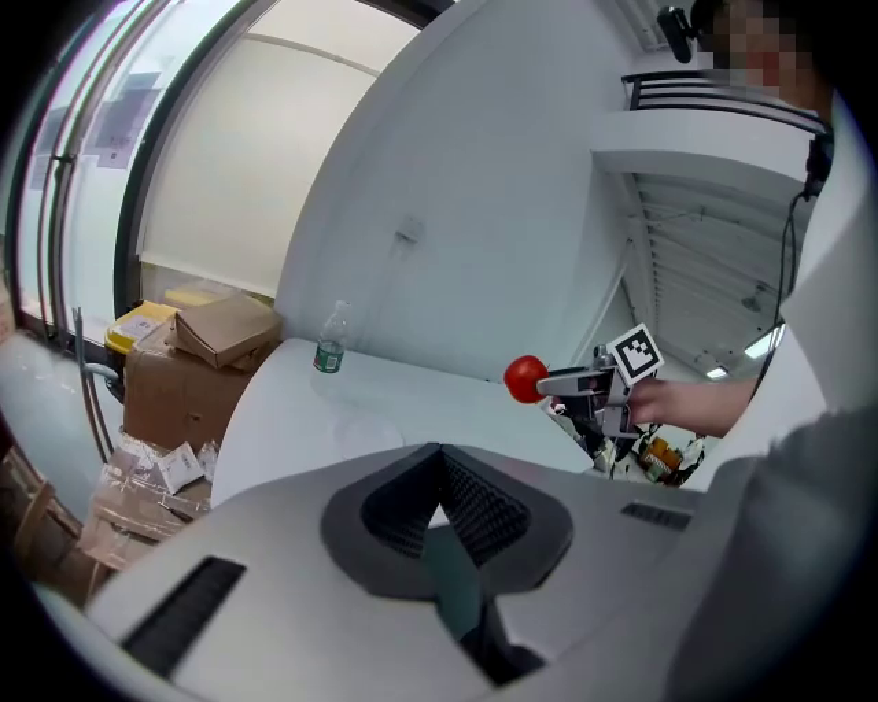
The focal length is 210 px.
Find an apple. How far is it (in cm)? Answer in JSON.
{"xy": [524, 379], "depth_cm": 31.0}
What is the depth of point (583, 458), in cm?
70.2
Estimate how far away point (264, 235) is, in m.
0.673
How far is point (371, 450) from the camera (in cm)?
38.1
